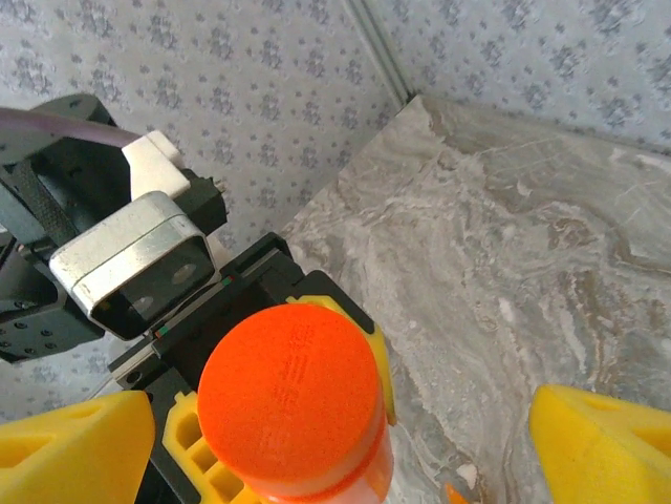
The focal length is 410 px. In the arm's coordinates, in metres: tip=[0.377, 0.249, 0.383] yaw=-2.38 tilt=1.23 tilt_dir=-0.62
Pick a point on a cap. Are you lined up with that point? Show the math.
Cap: at (288, 389)
Spot straight below the gripper: (363, 422)
Error right in the image ≈ -0.017 m
Error up in the image ≈ 0.009 m
Image right, in the arm's axes = (cos(yaw), sin(yaw)) = (cos(-2.38), sin(-2.38)) = (-0.724, -0.690)
Image up, in the arm's axes = (-sin(yaw), cos(yaw)) = (0.690, -0.724)
Move = error right × image right + error up × image up = -0.017 × (-0.724, -0.690) + 0.009 × (0.690, -0.724) = (0.019, 0.005) m
New position = tip + move = (0.377, 0.249) + (0.019, 0.005) = (0.396, 0.254) m
Distance to move = √(0.019² + 0.005²) = 0.01965 m
Lined up (within 0.02 m)? 0.01965 < 0.02, so yes
